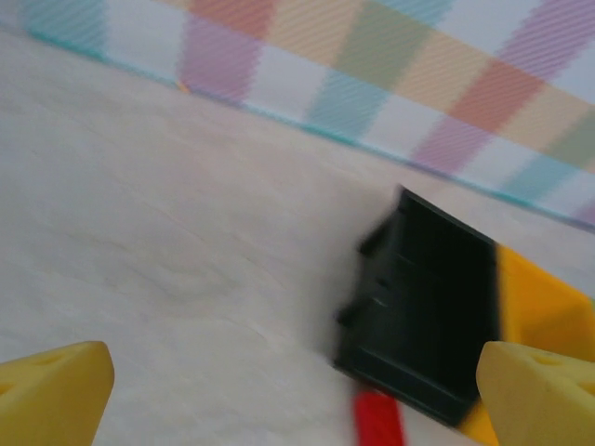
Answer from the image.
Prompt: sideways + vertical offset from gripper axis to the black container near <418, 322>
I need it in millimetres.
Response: 129mm right, 182mm down

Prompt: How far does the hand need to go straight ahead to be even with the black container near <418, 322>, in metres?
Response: 0.222m

